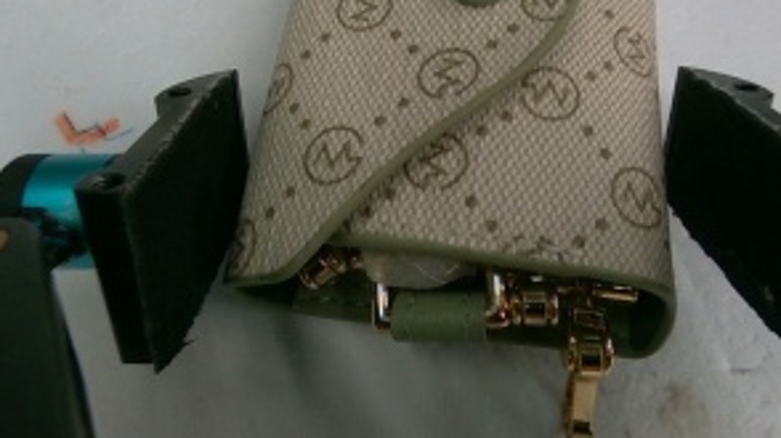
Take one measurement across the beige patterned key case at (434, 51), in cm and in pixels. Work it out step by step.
True size ≈ 5.4 cm
Edge pixels: (292, 26), (658, 92)
Apparent size = sqrt((658 - 292)^2 + (92 - 26)^2) = 372 px
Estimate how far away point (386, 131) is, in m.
0.073
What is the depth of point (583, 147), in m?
0.073
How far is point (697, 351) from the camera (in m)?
0.093
